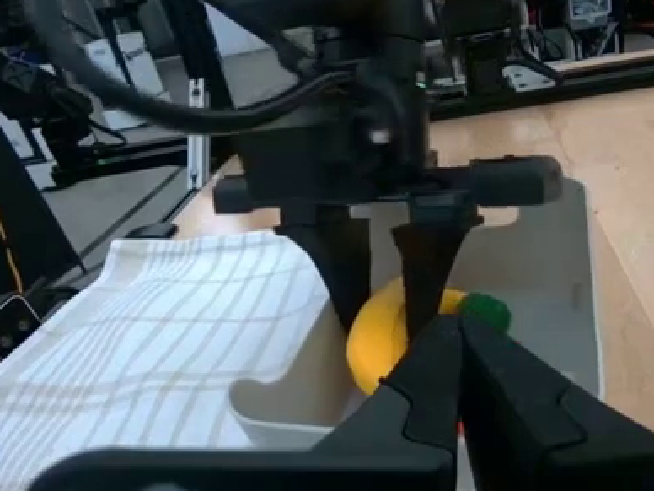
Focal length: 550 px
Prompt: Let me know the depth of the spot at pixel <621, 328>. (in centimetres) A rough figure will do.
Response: 29 cm

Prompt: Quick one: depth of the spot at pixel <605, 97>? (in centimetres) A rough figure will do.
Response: 62 cm

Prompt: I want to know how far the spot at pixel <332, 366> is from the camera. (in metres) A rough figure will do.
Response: 0.30 m

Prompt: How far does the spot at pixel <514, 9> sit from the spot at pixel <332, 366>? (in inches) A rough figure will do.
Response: 20 in

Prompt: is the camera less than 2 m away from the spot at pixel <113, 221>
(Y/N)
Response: N

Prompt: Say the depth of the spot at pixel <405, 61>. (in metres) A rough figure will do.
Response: 0.26 m

